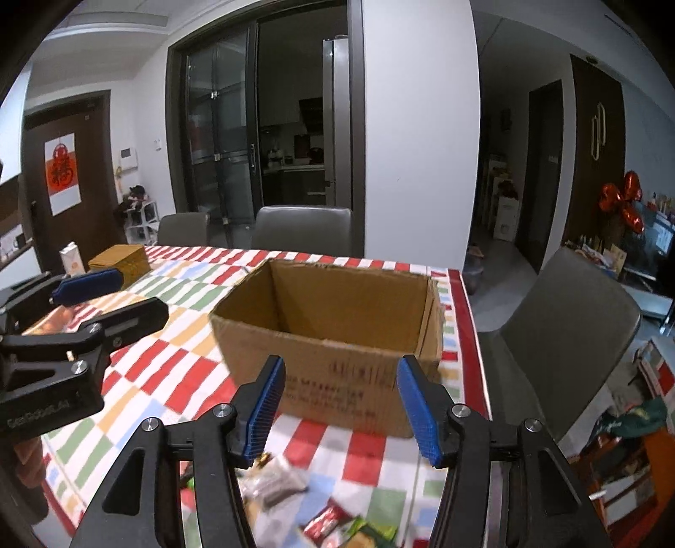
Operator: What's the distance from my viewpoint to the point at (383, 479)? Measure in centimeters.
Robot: 23.2
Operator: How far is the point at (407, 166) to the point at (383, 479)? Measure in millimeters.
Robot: 1333
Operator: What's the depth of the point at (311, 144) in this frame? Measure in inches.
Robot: 132.7
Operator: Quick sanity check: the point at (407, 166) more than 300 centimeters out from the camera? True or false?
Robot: False
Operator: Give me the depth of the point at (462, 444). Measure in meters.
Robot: 0.062
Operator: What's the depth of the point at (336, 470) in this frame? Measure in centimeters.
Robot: 24.3
